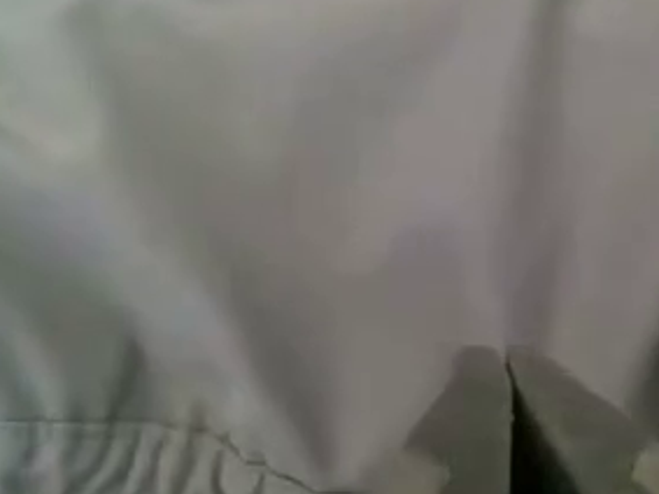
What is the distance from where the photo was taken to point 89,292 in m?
0.176

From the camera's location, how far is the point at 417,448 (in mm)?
73

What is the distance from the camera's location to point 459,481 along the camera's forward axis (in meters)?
0.066

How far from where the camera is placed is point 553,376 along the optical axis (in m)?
0.090

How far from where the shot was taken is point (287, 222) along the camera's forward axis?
0.559 feet

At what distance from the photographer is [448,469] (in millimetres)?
68
